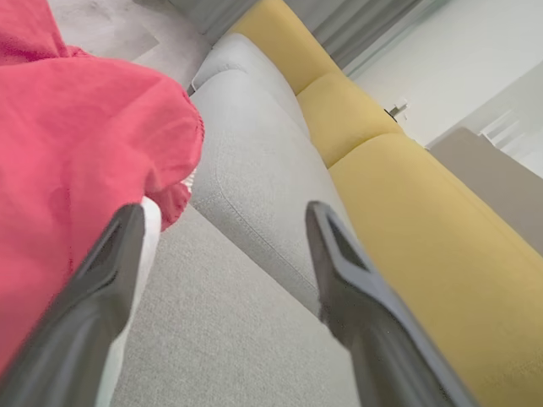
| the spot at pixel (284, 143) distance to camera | 1.09 m |
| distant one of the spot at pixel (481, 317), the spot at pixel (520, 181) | The spot at pixel (520, 181) |
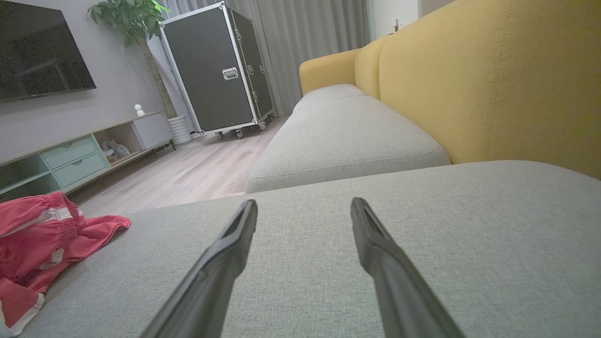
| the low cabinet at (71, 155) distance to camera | 1.73 m |
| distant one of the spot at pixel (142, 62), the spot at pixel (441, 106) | The spot at pixel (142, 62) |
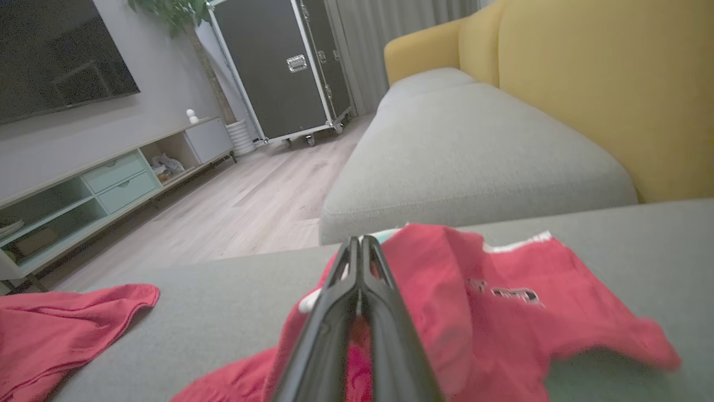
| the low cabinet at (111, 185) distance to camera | 1.74 m |
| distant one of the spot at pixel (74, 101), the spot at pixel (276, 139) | The spot at pixel (276, 139) |
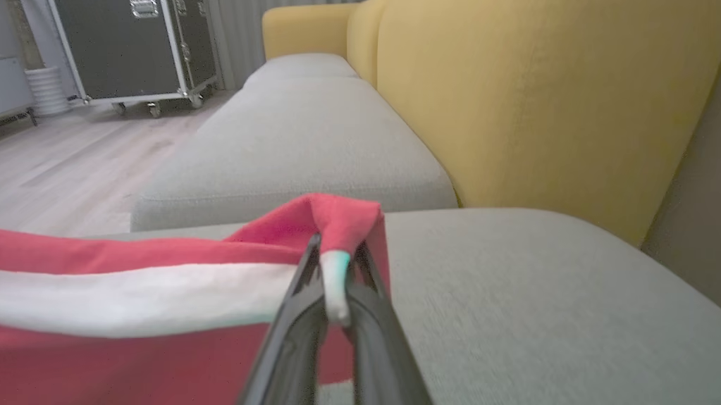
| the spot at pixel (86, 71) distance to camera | 2.13 m |
